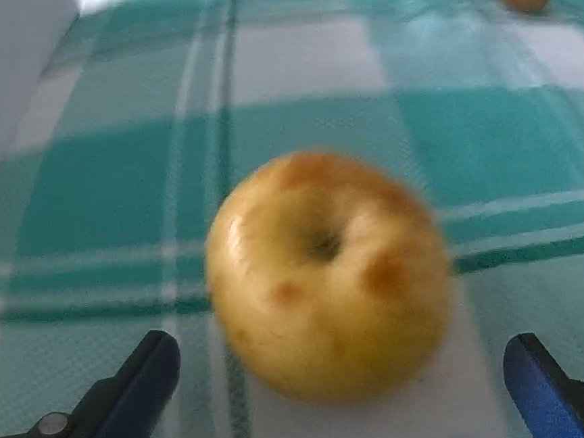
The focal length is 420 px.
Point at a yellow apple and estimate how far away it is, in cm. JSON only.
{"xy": [328, 276], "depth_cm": 8.8}
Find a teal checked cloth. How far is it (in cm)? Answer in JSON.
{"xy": [547, 151], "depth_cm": 17.2}
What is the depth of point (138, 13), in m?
0.250
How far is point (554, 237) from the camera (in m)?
0.145
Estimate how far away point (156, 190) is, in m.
0.158
